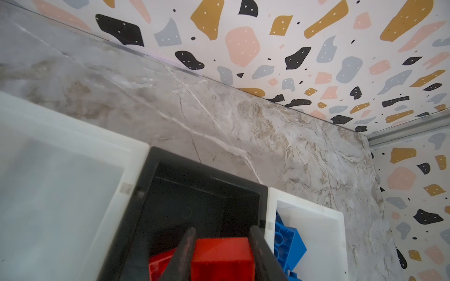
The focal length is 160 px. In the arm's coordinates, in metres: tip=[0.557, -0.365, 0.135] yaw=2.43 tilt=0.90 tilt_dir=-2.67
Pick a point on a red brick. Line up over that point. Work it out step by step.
Red brick: pixel (223, 258)
Where the gripper would land: (220, 239)
Error right in the image ≈ -0.005 m
Error up in the image ≈ -0.006 m
Image right, in the arm's axes = (cos(yaw), sin(yaw)) = (cos(2.43), sin(2.43)) = (-0.757, 0.653)
Image up, in the arm's axes = (-sin(yaw), cos(yaw)) = (-0.653, -0.757)
Move = error right × image right + error up × image up = -0.005 × (-0.757, 0.653) + (-0.006) × (-0.653, -0.757) = (0.008, 0.001) m
Goal = tip + move = (0.557, -0.365) + (0.008, 0.001) = (0.565, -0.364) m
Length of the move = √(0.008² + 0.001²) = 0.008 m
Lined up already (within 0.02 m)? 0.008 < 0.02, so yes
